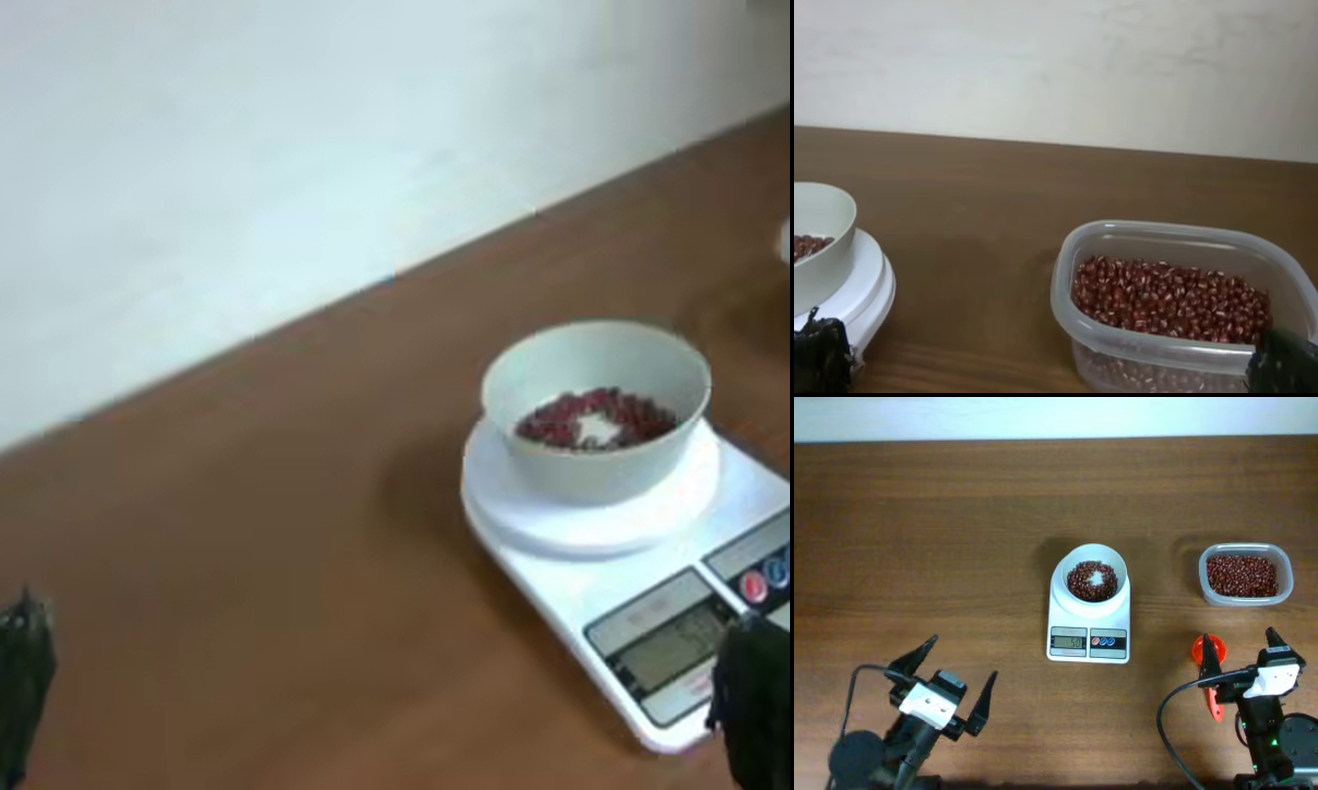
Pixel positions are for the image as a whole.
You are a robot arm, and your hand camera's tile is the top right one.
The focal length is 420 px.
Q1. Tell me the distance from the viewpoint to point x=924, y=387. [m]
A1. 0.275 m

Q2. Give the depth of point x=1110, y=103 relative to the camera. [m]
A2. 0.590 m

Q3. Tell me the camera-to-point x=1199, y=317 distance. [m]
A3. 0.280 m

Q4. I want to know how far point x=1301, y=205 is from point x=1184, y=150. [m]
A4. 0.177 m

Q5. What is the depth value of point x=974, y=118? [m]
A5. 0.622 m

